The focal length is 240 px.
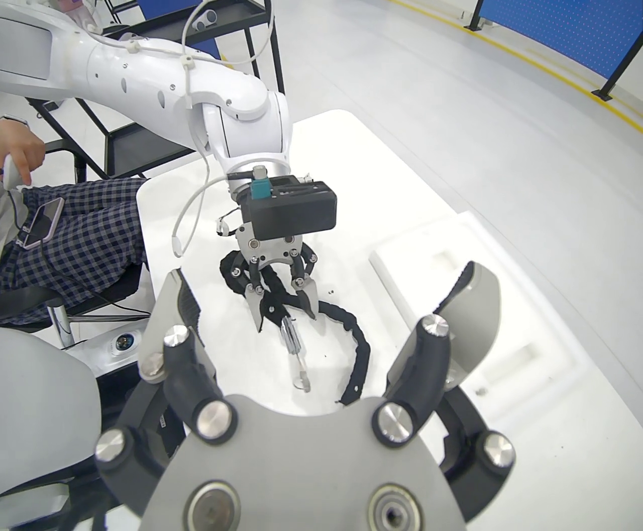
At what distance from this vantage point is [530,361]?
31.7 cm

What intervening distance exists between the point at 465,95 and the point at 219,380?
2.428m

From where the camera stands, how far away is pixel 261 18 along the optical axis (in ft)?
2.491

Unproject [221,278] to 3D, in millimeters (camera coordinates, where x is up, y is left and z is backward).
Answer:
(-39, 168, -446)

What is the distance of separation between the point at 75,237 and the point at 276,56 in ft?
2.913

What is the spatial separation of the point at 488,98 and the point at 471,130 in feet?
1.695

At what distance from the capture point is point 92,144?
1.794 metres

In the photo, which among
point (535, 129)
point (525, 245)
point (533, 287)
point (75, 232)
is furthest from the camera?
point (535, 129)

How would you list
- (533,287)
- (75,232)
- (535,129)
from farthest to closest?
(535,129)
(75,232)
(533,287)

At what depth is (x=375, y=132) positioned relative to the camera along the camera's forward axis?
1.566 metres

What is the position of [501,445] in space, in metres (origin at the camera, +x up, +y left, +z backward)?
(-0.051, -0.052, -0.059)

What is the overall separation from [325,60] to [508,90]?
62.73 inches

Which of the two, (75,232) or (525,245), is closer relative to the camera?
(75,232)

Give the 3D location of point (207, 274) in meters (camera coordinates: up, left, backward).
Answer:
(-0.033, 0.197, -0.451)

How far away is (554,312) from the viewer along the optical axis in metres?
0.342

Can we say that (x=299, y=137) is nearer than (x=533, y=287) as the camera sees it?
No

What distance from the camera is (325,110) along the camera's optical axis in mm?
1718

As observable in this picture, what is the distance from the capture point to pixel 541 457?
285 mm

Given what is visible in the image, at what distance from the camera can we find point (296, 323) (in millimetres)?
400

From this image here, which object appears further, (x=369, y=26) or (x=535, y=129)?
(x=369, y=26)

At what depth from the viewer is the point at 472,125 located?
1.560m

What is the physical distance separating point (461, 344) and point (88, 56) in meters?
0.379

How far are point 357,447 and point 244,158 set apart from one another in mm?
265
